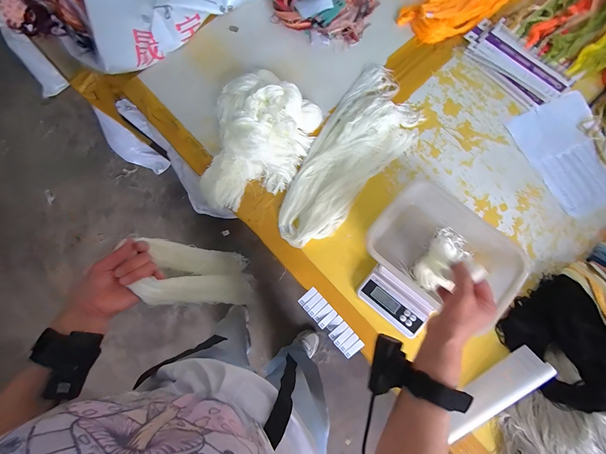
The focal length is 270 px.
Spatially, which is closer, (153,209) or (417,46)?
(417,46)

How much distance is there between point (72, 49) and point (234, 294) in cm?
89.0

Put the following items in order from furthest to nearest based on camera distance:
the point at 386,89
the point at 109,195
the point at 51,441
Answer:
1. the point at 109,195
2. the point at 386,89
3. the point at 51,441

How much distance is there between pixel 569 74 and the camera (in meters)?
0.691

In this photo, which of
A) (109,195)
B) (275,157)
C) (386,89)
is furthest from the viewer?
(109,195)

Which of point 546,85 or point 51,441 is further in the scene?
point 546,85

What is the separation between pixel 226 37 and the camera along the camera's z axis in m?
0.795

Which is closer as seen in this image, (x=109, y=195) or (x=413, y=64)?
(x=413, y=64)

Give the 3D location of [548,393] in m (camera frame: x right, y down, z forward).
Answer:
(0.488, 0.332, 0.534)

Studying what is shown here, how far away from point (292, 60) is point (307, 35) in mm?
92

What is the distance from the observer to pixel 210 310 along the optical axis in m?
1.285

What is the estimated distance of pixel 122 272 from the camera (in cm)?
36.2

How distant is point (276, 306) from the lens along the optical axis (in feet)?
4.135

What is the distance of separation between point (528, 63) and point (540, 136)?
0.656 ft

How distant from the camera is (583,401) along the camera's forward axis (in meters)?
0.499

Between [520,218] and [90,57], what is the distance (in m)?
1.292

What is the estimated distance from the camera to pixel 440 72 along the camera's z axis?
2.453ft

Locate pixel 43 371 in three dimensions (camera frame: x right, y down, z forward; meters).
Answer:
(-0.308, 0.171, 0.319)

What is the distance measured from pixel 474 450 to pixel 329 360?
71.2cm

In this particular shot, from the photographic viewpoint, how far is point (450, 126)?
0.708m

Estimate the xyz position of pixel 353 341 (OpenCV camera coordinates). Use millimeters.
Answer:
(113, 254, 596)

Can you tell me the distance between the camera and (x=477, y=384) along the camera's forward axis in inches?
22.11

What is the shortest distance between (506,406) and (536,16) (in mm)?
1013
